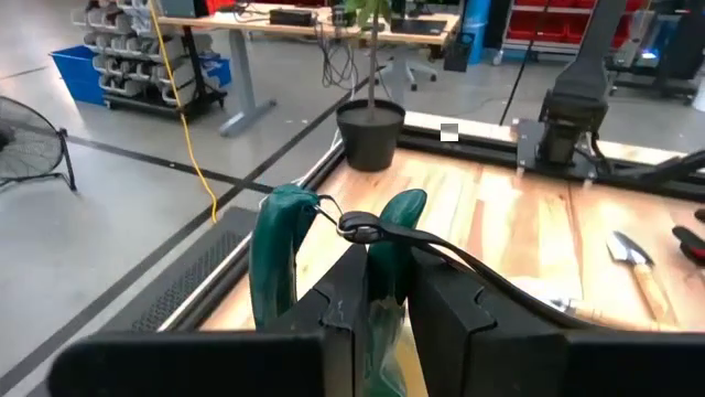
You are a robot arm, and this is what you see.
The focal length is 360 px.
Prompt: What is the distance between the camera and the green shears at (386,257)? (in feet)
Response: 0.3 feet

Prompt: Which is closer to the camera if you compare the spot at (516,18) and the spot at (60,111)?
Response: the spot at (60,111)

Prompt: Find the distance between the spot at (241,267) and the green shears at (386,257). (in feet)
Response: 1.3 feet

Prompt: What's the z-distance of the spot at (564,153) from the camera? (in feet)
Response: 2.0 feet

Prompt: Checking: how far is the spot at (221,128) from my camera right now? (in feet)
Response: 8.6 feet

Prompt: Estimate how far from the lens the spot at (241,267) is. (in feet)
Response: 1.5 feet

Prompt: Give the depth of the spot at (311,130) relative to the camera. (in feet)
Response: 8.8 feet

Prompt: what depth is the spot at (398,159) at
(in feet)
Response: 2.2 feet

